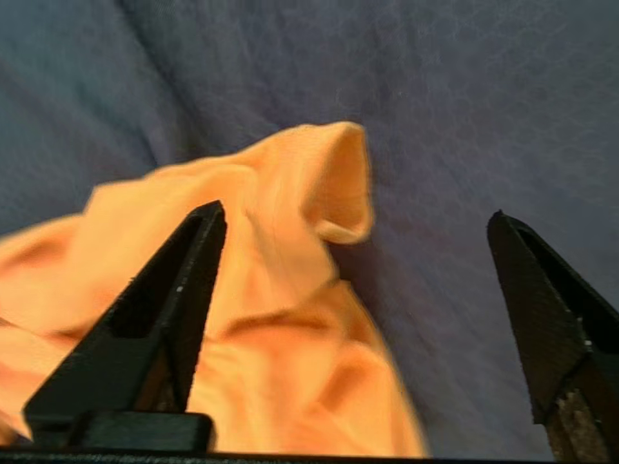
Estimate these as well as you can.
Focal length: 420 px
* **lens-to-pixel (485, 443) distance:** 190 mm
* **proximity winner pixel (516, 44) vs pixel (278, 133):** pixel (516, 44)
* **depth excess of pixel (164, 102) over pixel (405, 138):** 24 mm
